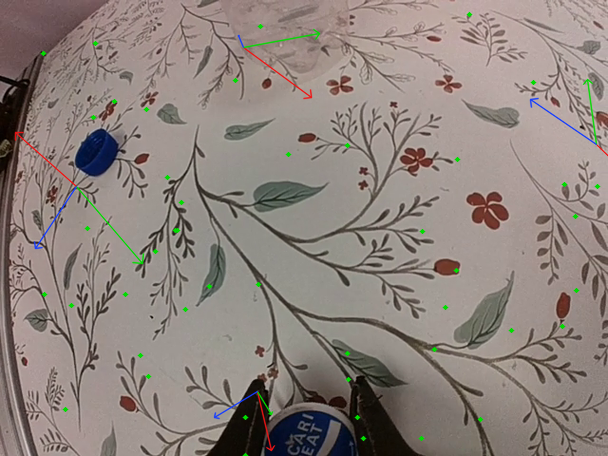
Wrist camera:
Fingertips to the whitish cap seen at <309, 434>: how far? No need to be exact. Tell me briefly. The distance from the fingertips to the whitish cap seen at <309, 434> is 18 mm.
